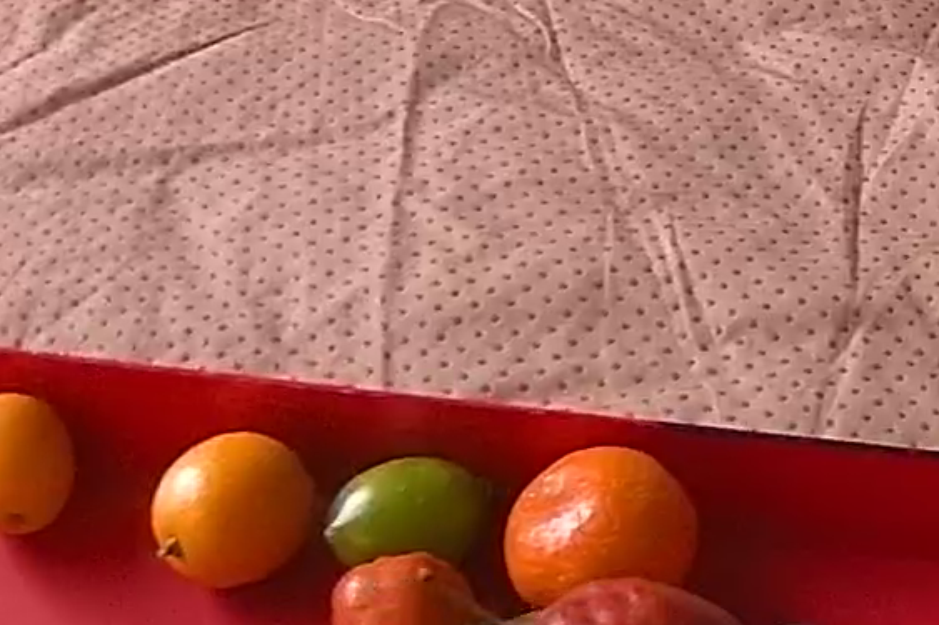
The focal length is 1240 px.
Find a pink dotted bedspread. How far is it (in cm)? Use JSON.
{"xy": [617, 130], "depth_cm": 39.9}
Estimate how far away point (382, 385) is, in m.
0.318
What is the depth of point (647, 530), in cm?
24.8
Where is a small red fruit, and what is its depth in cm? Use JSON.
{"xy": [399, 622], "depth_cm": 23.2}
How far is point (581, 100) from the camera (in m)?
0.410
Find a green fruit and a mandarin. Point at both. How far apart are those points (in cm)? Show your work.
Green fruit: pixel (406, 510), depth ≈ 25.6 cm
Mandarin: pixel (599, 522), depth ≈ 24.6 cm
Offset in the image plane ≈ 4.1 cm
Depth offset = 25.6 − 24.6 = 1.0 cm
Straight-line distance = √(offset in the image plane² + depth offset²) = √(4.1² + 1.0²) = 4.2 cm
